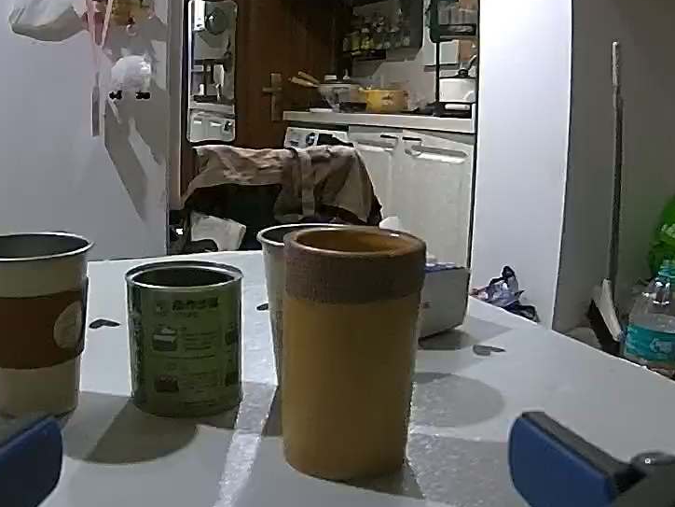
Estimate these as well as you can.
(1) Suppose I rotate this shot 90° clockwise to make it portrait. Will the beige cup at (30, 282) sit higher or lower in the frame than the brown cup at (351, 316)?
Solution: Higher.
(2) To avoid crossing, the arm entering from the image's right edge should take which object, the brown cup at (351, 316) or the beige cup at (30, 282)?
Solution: The brown cup.
